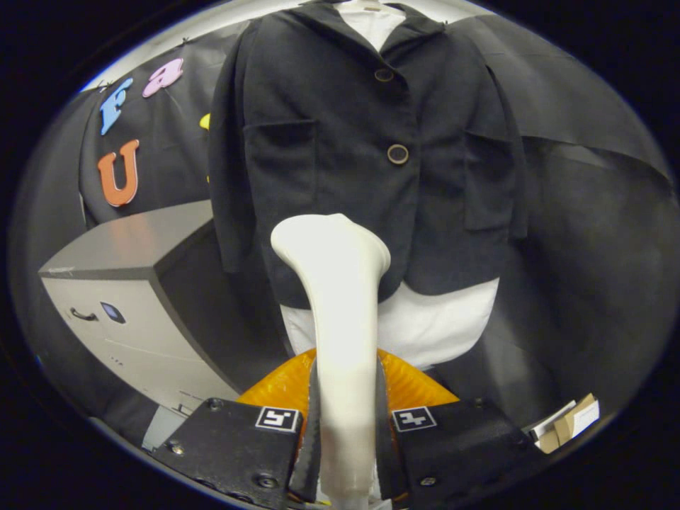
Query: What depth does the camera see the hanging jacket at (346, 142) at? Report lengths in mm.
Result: 211 mm
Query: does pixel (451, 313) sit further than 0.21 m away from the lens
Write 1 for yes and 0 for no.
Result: 1
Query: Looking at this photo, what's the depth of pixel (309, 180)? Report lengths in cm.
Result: 22.3 cm
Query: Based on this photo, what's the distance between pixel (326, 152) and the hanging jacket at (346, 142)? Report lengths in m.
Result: 0.024 m
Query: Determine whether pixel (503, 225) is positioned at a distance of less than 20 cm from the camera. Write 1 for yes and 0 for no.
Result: 0
